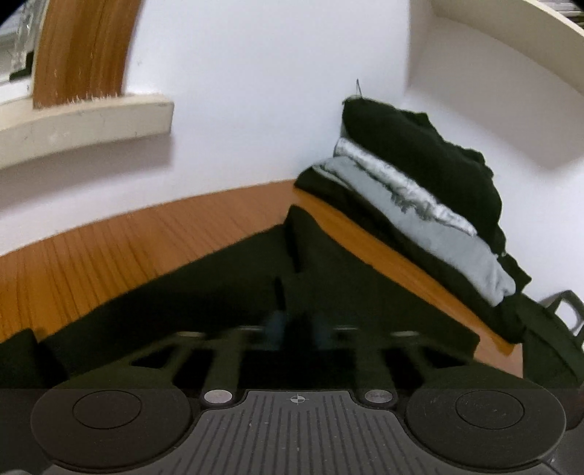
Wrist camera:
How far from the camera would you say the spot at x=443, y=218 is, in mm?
353 millimetres

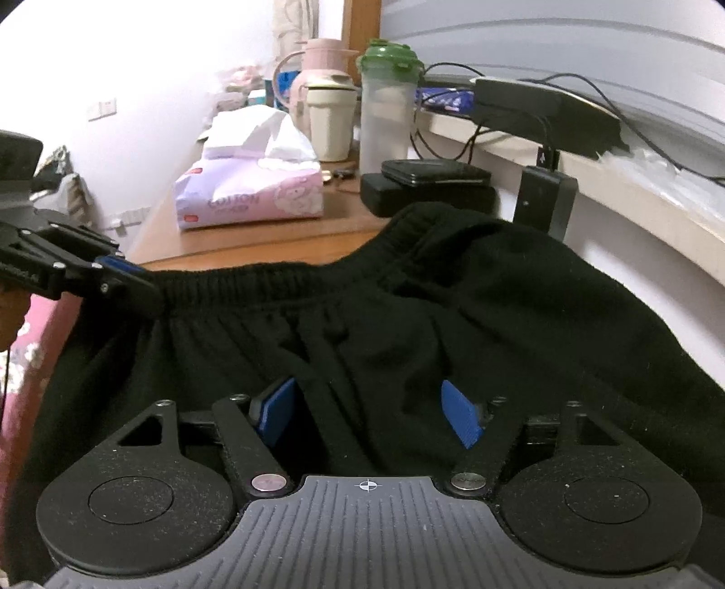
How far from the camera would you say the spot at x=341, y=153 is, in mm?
573 millimetres

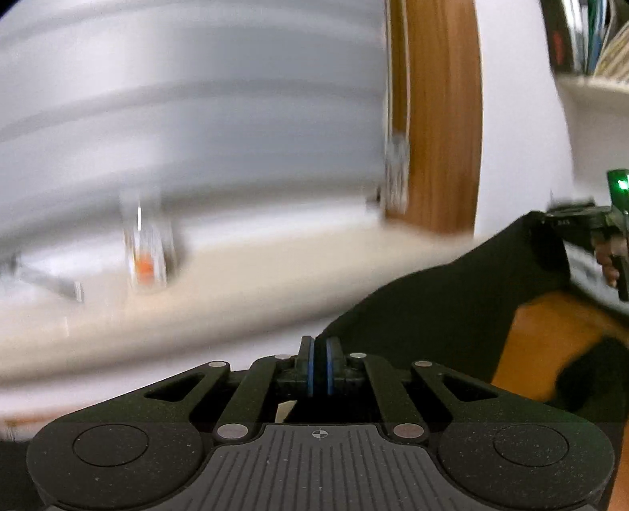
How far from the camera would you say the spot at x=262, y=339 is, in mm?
298 millimetres

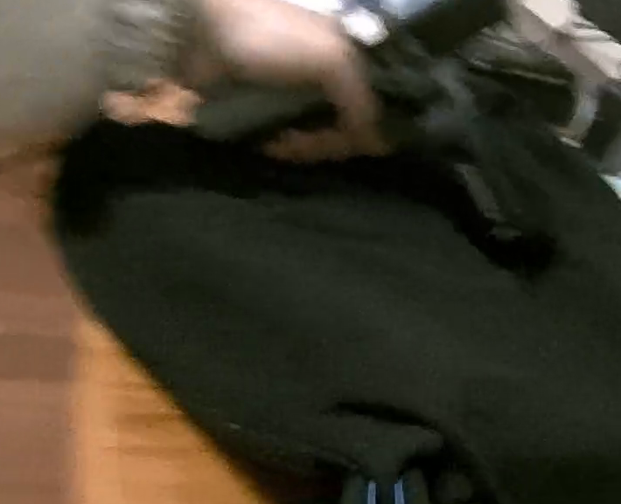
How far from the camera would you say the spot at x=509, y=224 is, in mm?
330 millimetres

